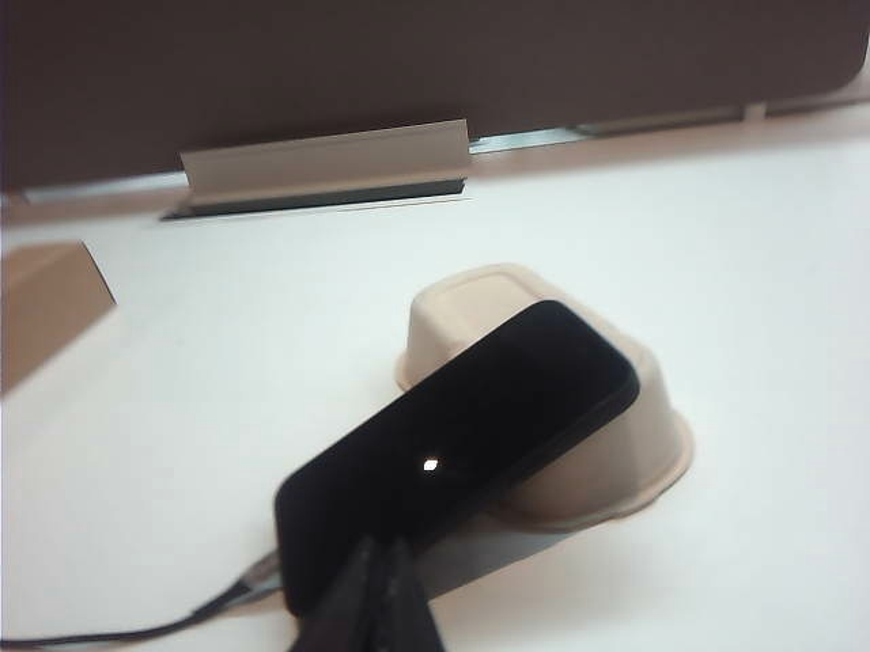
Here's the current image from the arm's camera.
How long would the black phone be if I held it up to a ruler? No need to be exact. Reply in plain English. End to end, the black phone spans about 162 millimetres.
